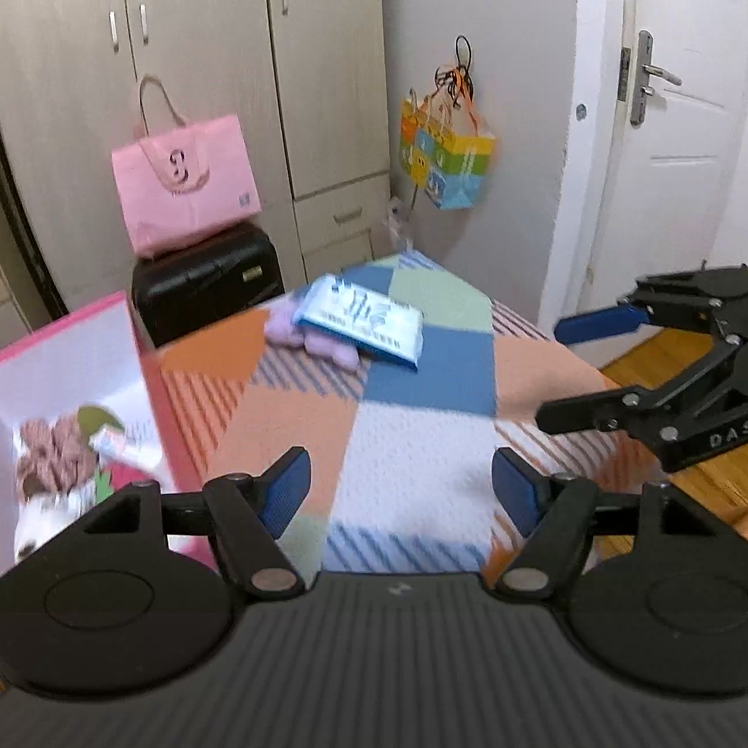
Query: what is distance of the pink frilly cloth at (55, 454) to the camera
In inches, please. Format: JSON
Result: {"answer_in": 11.6}
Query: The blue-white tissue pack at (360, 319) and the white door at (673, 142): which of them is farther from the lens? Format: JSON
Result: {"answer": "white door"}
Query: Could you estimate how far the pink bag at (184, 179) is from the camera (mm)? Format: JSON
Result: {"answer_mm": 821}
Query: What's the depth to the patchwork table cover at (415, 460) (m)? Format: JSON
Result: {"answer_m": 0.344}
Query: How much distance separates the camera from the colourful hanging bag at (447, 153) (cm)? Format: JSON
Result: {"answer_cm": 88.0}
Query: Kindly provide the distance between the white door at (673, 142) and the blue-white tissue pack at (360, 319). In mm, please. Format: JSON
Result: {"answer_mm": 989}
